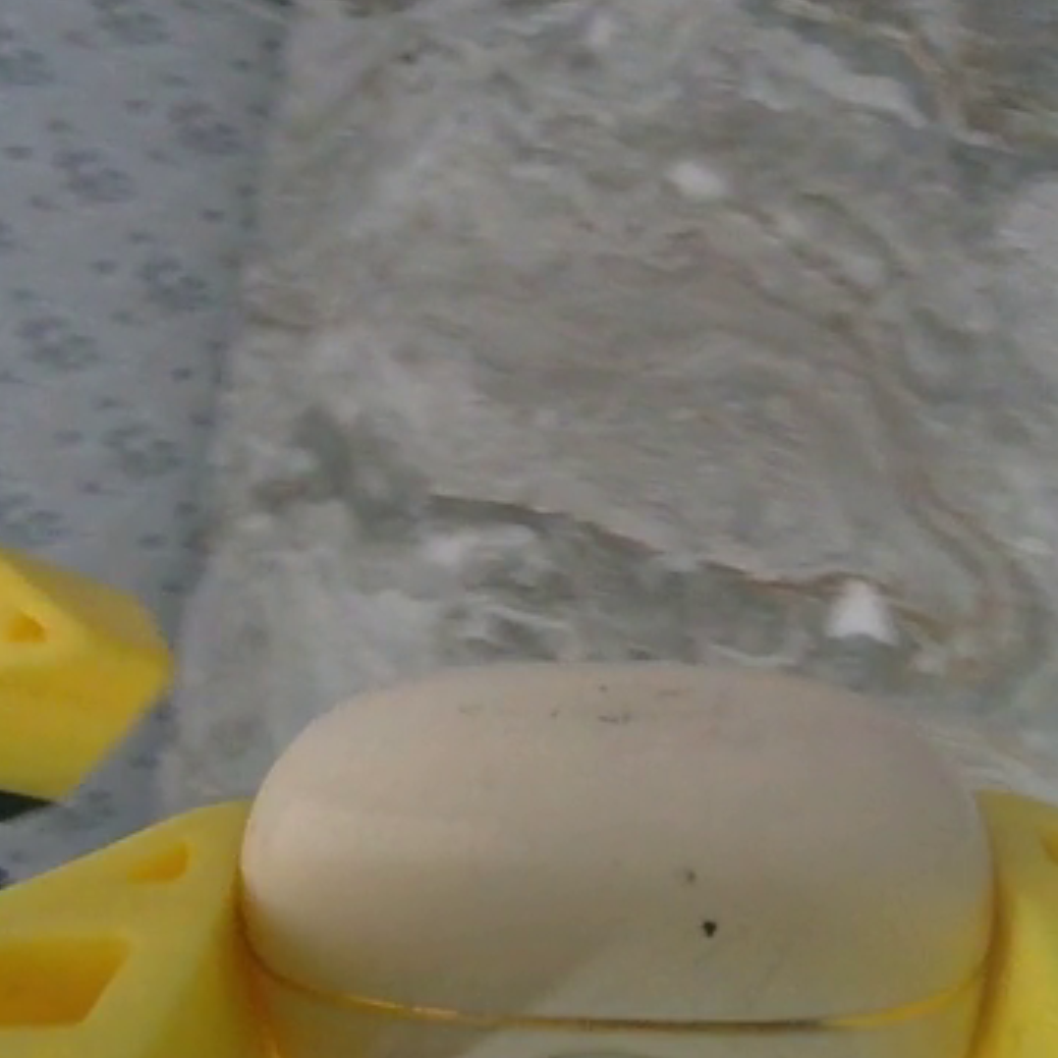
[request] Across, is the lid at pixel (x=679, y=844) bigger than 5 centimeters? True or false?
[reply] false
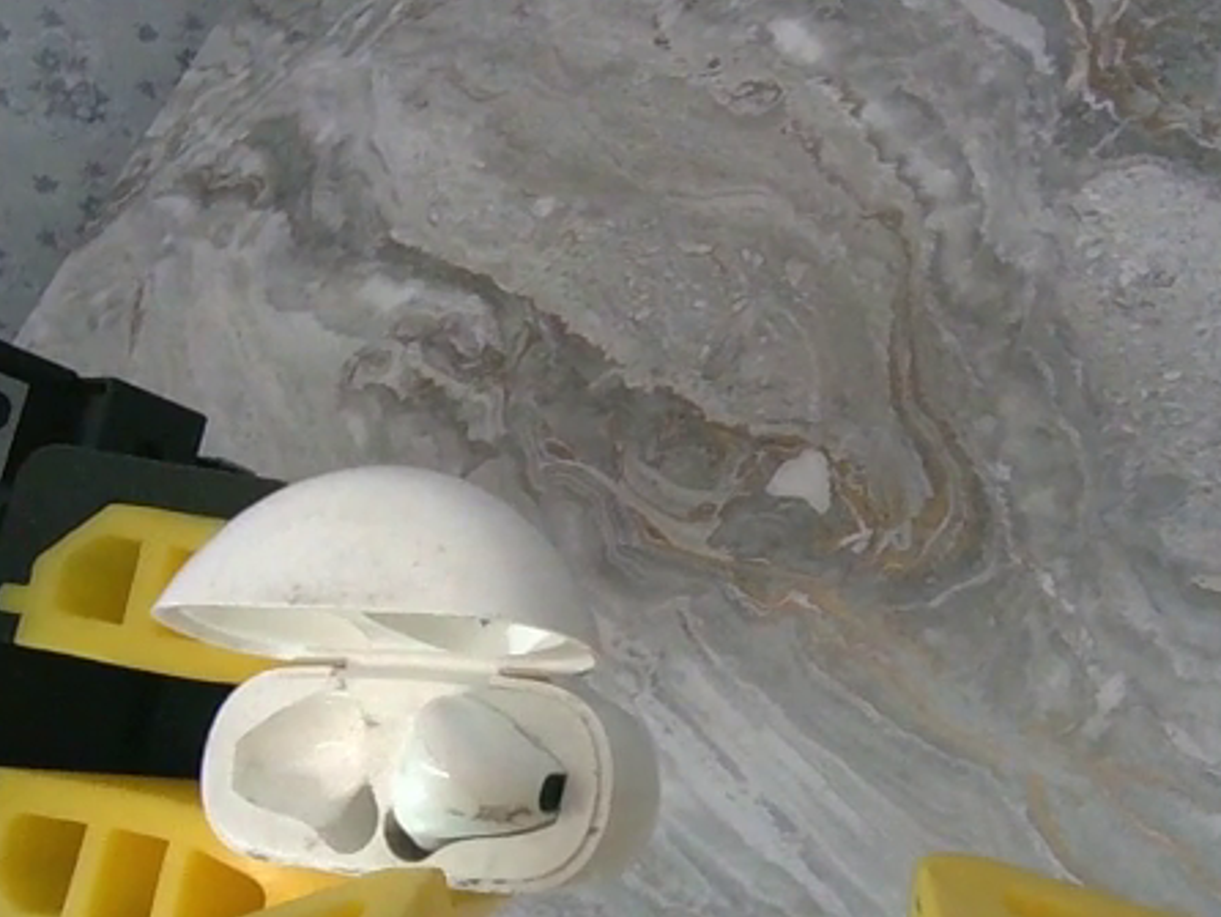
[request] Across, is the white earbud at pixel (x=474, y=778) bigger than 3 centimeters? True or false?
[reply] false
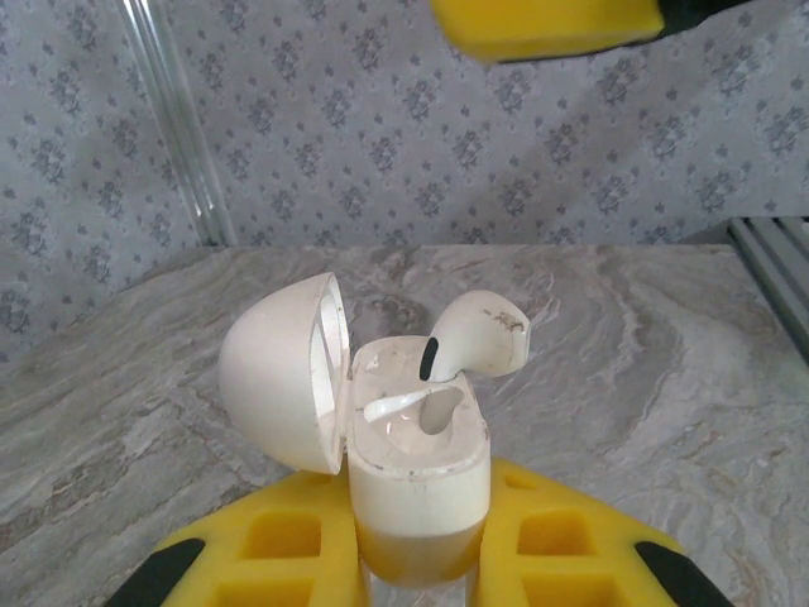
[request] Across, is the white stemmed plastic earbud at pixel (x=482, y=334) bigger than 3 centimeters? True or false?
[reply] false
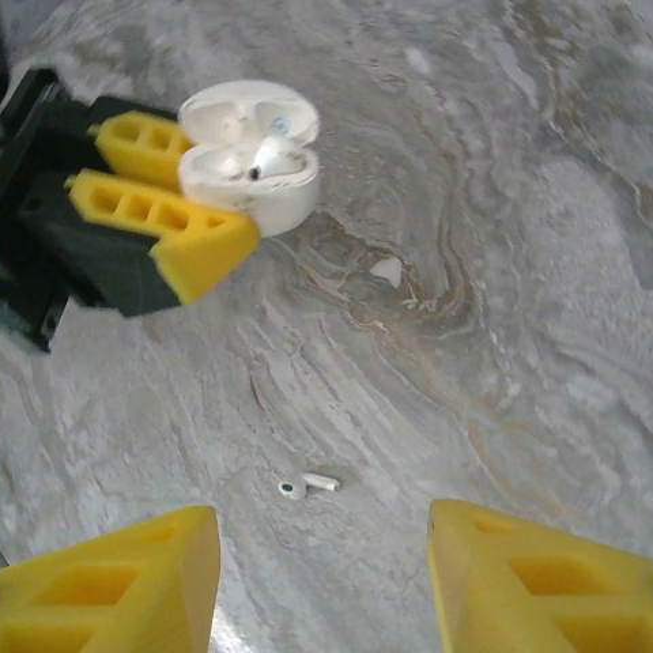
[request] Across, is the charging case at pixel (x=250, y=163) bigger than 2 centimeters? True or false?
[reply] true
